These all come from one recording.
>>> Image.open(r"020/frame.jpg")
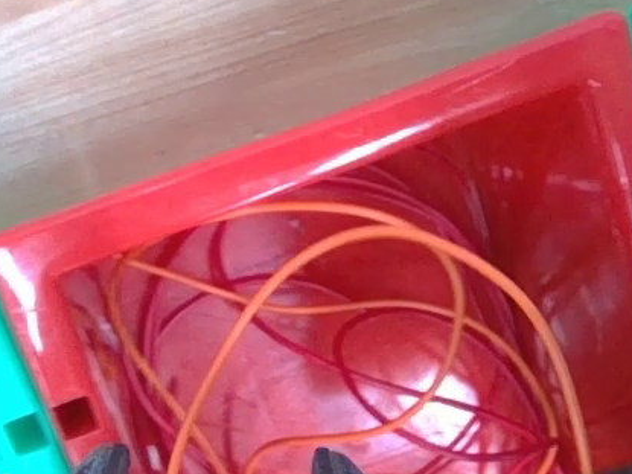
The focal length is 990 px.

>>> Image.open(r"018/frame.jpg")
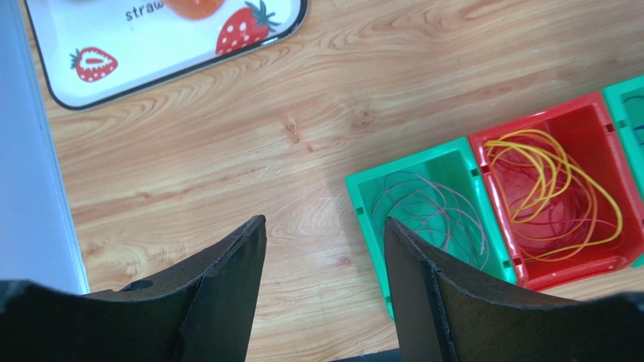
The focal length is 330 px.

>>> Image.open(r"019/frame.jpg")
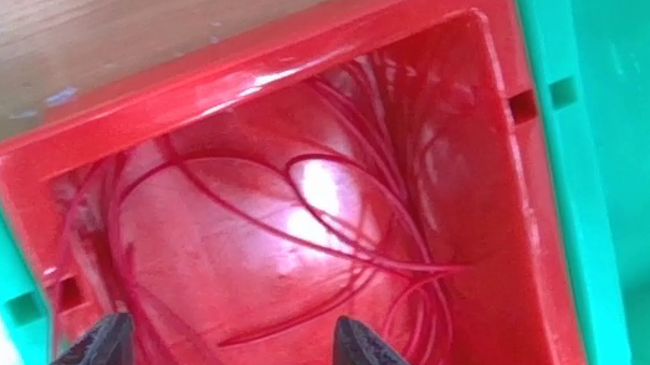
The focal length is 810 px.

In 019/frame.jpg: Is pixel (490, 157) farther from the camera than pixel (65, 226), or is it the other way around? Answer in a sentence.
Between pixel (490, 157) and pixel (65, 226), the greater distance from the camera belongs to pixel (490, 157).
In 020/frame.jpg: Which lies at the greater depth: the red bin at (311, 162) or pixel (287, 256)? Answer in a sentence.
Of the red bin at (311, 162) and pixel (287, 256), the more remote from the camera is pixel (287, 256).
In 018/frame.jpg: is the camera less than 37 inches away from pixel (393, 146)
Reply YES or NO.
YES
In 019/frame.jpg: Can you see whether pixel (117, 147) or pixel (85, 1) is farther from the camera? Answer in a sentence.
Comparing pixel (85, 1) and pixel (117, 147), the more distant object is pixel (85, 1).
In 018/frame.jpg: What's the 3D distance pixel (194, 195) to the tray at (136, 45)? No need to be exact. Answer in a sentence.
Taking depth into account, pixel (194, 195) and the tray at (136, 45) are 8 inches apart.
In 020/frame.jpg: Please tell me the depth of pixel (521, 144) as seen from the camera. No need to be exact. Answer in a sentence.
Looking through the camera, pixel (521, 144) is about 9 inches away.
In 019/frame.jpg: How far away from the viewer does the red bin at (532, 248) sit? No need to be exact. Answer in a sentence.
Along the camera's viewing axis, the red bin at (532, 248) is 8 inches out.
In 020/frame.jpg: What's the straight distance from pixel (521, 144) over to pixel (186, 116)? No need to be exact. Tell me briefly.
Straight-line distance, pixel (521, 144) to pixel (186, 116): 3 inches.
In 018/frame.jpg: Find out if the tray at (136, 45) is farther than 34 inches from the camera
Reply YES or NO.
NO
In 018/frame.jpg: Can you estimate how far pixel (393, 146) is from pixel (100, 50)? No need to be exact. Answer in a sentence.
The real-world distance between pixel (100, 50) and pixel (393, 146) is approximately 16 inches.
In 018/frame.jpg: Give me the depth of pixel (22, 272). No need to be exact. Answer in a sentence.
Pixel (22, 272) lies at roughly 16 inches from the camera.
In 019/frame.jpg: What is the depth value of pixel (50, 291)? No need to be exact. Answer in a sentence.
As far as I can tell, pixel (50, 291) is 7 inches from the camera.
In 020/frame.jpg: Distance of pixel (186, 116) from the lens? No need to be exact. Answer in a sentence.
From where the picture was taken, pixel (186, 116) is about 10 inches away.
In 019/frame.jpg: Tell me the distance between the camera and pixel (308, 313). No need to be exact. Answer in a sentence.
Along the camera's viewing axis, pixel (308, 313) is 11 inches out.
